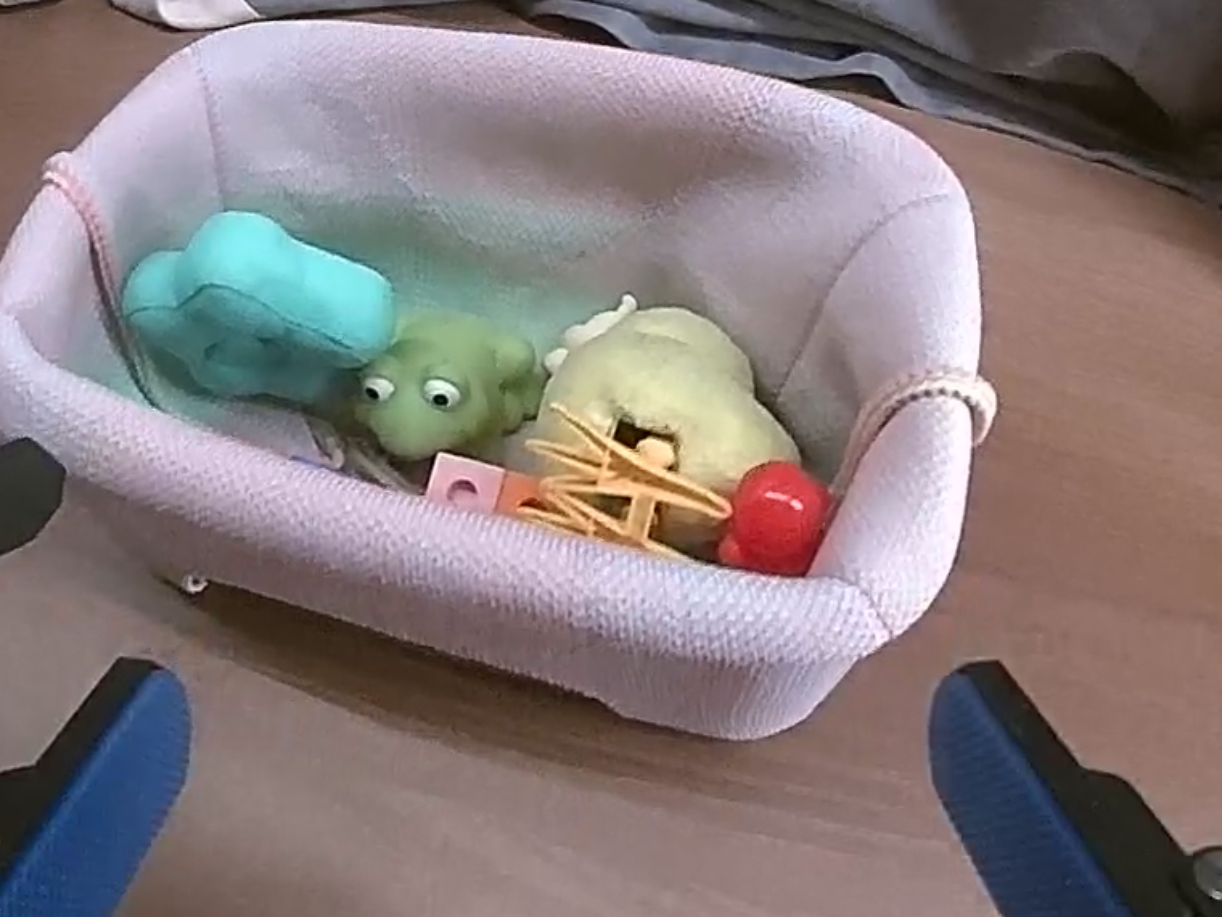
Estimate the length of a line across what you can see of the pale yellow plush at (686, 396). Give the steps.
Actual size ≈ 5.4 cm
Edges: (561, 356), (783, 428)
Apparent size = √((783 − 561)² + (428 − 356)²) = 233 px
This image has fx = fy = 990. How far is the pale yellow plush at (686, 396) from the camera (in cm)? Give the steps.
Depth = focal length × actual size / apparent size = 990 × 5.4 / 233 = 22.9 cm
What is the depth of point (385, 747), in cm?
25.6
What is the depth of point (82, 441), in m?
0.194
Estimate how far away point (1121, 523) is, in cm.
29.7
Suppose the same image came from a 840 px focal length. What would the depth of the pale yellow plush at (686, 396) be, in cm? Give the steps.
Depth = focal length × actual size / apparent size = 840 × 5.4 / 233 = 19.5 cm
